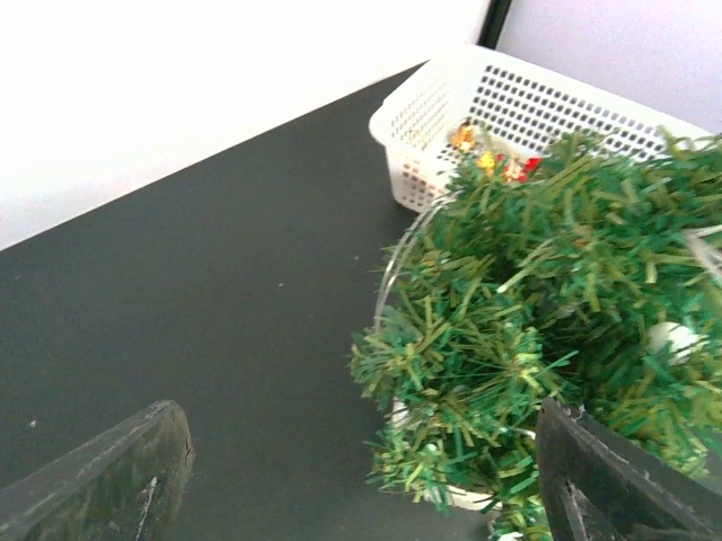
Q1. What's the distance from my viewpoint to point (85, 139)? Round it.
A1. 42 cm

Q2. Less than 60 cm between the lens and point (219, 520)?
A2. yes

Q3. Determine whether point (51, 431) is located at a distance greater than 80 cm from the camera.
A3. no

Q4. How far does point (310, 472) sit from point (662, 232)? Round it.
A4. 29 cm

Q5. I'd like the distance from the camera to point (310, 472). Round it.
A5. 34 cm

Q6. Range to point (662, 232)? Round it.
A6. 13 cm

